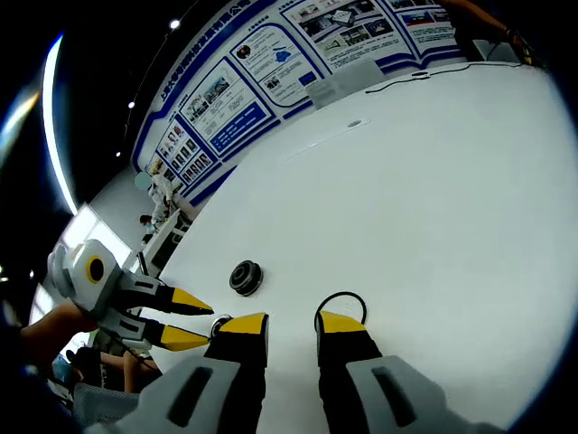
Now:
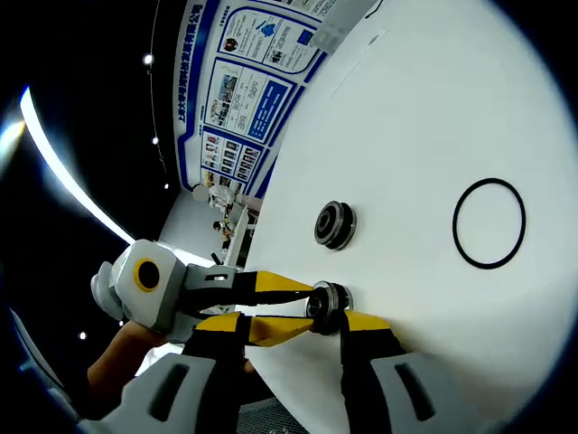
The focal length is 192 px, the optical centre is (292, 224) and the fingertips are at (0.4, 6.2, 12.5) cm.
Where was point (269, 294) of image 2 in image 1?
[181, 305]
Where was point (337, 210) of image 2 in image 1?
[250, 268]
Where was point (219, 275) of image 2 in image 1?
[147, 283]
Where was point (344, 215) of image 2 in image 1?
[254, 274]
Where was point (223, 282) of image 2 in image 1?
[149, 289]
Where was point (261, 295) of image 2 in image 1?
[175, 305]
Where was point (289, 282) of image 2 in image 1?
[197, 301]
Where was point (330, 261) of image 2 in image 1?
[235, 301]
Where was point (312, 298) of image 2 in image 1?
[216, 324]
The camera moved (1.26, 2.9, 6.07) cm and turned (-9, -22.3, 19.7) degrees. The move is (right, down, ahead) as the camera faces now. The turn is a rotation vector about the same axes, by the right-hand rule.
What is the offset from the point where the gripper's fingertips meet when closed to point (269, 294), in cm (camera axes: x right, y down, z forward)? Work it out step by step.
Same point in image 1: (181, 305)
Lens distortion: too large to triangulate
Depth by eye ≈ 14.2 cm
Right of the camera ≈ -1.8 cm
Down from the camera ≈ 5.5 cm
From the fingertips = (right, down, depth) - fingertips = (-1.8, 5.5, 14.2) - (0.4, 6.2, 12.5) = (-2.2, -0.7, 1.7) cm
Between the fingers? no
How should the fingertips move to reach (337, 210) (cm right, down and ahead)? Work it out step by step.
Same point in image 1: (250, 268)
Lens distortion: too large to triangulate
Depth by eye ≈ 16.0 cm
Right of the camera = (x - centre x) * depth / focal length = (337 - 292) * 16.0 / 192 = 3.8 cm
Down from the camera = (y - centre y) * depth / focal length = (210 - 224) * 16.0 / 192 = -1.2 cm
From the fingertips = (right, down, depth) - fingertips = (3.8, -1.2, 16.0) - (0.4, 6.2, 12.5) = (3.4, -7.4, 3.5) cm
Between the fingers? no
